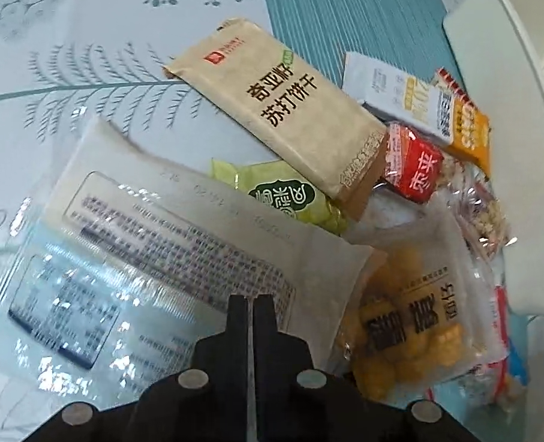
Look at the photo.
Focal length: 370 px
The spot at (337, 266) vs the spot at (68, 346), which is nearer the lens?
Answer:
spot at (68, 346)
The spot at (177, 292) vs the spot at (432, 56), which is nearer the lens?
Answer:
spot at (177, 292)
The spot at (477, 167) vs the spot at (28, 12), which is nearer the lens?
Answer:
spot at (28, 12)
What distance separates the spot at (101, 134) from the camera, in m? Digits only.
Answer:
0.162
